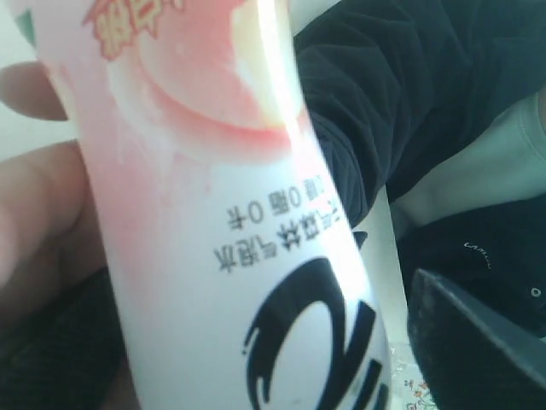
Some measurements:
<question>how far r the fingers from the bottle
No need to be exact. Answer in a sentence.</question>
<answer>The gap from the gripper tips to the bottle is around 0.04 m.</answer>
